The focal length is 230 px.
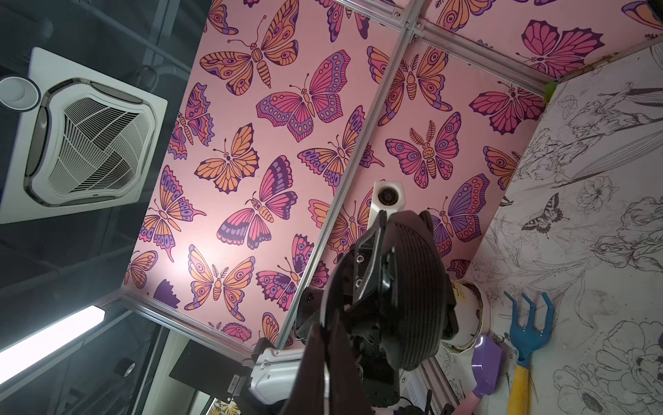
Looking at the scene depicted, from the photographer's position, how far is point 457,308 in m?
0.511

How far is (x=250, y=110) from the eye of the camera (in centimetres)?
69.1

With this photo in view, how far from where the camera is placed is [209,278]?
2.483 ft

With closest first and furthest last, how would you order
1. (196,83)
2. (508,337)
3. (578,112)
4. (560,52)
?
(508,337)
(578,112)
(560,52)
(196,83)

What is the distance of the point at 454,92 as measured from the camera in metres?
0.643

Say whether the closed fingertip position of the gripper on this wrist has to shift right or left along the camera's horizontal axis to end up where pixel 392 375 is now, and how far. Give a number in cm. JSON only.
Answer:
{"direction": "right", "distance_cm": 7.8}

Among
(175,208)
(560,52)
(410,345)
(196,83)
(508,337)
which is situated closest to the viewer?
(410,345)

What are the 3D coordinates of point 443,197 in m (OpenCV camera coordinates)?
(0.343, -0.015, 0.674)

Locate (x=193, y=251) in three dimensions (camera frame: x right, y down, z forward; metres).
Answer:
(-0.426, 0.146, 0.752)

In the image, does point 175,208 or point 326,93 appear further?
point 175,208

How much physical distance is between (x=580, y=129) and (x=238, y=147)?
0.808 metres

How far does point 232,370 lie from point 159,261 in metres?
0.424

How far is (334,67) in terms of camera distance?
25.94 inches

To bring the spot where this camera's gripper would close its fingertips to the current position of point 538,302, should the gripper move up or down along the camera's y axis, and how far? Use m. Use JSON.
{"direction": "down", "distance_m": 0.112}

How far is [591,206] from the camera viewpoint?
389mm

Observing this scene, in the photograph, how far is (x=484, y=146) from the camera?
0.653 m

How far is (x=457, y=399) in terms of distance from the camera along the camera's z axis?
50.3cm

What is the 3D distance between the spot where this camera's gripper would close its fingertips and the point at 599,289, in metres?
0.470

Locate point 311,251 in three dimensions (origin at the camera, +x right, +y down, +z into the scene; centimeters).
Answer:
(-4.2, 13.7, 72.0)

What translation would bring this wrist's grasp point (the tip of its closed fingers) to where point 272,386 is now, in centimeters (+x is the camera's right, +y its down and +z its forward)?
(-8.3, 21.6, 26.8)

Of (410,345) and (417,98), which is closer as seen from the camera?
(410,345)

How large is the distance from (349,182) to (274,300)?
42.2 cm

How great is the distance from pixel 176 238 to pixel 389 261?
0.825m

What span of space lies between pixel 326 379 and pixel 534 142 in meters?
0.727

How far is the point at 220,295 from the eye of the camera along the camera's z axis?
2.493 ft

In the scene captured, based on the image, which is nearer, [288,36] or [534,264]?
[534,264]
